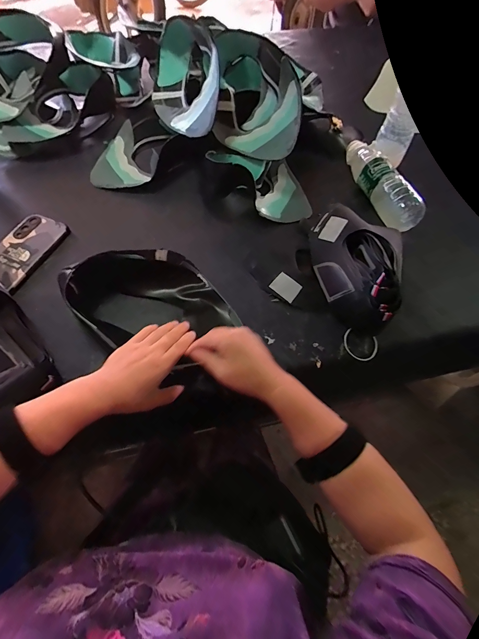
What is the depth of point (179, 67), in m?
0.510
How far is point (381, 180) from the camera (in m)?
0.551
